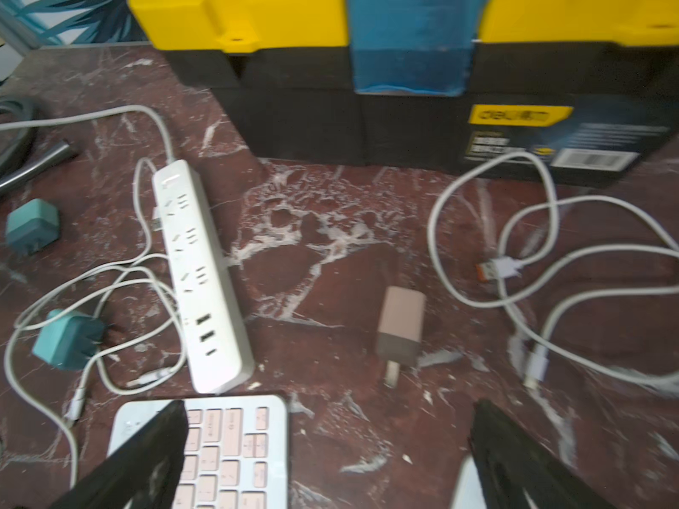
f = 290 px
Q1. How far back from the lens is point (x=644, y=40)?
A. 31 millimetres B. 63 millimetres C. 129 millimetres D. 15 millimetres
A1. C.

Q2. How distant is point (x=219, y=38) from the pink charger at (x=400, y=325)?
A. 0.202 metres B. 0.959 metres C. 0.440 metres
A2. A.

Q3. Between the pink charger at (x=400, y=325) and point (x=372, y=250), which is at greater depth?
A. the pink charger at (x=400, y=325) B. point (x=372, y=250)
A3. B.

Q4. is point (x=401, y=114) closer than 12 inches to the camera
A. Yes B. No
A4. A.

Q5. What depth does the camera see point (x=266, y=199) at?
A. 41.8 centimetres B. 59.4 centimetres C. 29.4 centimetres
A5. C.

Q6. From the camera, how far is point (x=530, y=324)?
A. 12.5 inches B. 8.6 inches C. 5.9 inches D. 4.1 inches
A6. B.

